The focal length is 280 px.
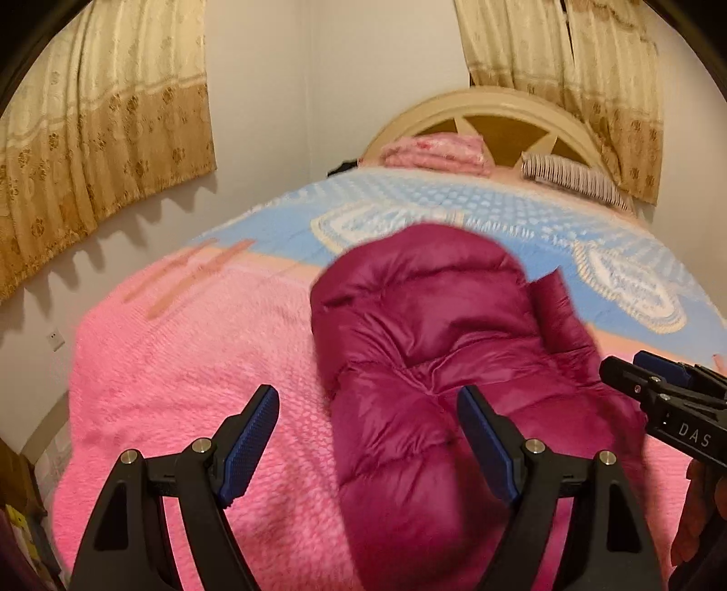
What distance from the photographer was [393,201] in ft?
2.382

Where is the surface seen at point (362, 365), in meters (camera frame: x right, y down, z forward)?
(-0.002, 0.031, 0.161)

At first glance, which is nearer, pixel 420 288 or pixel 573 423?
pixel 573 423

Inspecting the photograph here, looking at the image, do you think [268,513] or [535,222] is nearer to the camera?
[268,513]

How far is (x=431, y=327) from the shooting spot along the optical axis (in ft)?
0.579

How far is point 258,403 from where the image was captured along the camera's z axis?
94mm

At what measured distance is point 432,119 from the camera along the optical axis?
142.8 cm

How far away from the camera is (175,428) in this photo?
190 millimetres

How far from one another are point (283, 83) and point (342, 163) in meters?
0.799

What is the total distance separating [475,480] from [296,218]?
2.138 feet

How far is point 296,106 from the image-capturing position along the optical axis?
5.358ft

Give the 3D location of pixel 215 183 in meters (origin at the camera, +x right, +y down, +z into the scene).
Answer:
(-0.868, -0.748, 1.317)

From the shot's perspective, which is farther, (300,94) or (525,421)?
(300,94)

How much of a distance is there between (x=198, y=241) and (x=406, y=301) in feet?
2.000

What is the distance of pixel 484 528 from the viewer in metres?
0.080

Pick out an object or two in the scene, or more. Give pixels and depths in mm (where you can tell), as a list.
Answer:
- bed (181, 364): 257 mm
- gold curtain (100, 136)
- arched headboard (495, 108): 1204 mm
- striped pillow (567, 180): 1029 mm
- folded pink cloth (436, 152): 1180 mm
- magenta puffer jacket (436, 373): 158 mm

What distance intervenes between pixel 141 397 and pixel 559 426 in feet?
1.157

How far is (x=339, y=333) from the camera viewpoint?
0.183m
